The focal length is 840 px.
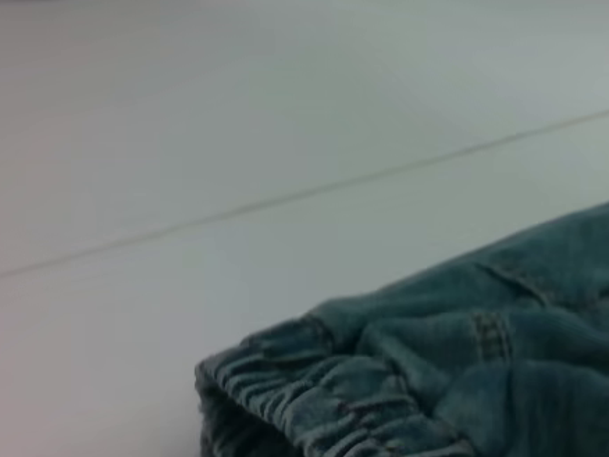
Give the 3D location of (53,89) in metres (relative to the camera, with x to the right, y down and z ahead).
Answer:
(-0.183, -0.102, 0.624)

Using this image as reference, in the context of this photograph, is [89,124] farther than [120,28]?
No

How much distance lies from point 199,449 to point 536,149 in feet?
0.964

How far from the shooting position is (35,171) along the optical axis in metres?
0.490

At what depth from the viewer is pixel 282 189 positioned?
45.3 cm

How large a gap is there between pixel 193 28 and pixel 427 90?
27.3 centimetres

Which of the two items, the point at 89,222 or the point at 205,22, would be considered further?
the point at 205,22

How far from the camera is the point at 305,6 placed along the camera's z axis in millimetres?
832

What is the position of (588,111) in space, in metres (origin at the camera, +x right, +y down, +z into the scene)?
(0.183, -0.075, 0.542)

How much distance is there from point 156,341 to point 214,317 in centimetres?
2.6

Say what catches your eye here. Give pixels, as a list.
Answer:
- waist (352, 438)

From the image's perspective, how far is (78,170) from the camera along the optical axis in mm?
490

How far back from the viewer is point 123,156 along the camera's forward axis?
50.4 cm

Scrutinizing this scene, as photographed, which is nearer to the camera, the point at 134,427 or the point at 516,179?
the point at 134,427

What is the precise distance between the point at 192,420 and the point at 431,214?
0.179 meters

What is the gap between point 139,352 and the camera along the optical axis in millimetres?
329

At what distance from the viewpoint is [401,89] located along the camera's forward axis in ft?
1.950

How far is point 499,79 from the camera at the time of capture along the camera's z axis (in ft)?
1.988
